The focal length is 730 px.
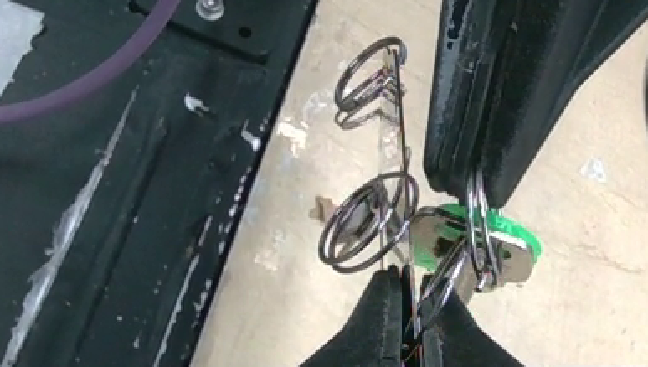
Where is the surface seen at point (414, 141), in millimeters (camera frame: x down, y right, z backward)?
(-22, 48, -376)

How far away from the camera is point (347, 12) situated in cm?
38.9

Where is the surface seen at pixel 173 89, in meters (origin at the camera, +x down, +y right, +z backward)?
(-0.044, -0.068, -0.347)

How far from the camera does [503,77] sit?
0.111 meters

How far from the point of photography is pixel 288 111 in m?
0.363

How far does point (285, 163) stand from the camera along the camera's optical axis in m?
0.355

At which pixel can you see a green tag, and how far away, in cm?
(484, 230), 12.3 cm

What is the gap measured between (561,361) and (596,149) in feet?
0.408

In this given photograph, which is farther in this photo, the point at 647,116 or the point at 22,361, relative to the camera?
the point at 647,116

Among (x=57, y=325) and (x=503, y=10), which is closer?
(x=503, y=10)

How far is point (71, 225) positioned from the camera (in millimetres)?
316

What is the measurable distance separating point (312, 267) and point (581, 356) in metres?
0.147

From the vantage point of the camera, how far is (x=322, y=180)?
14.07 inches

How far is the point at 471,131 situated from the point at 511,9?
21 mm

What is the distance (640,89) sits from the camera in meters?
0.429

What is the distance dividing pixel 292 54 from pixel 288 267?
108 mm

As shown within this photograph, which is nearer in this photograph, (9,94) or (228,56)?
(9,94)

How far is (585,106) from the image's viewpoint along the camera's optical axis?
1.357 ft
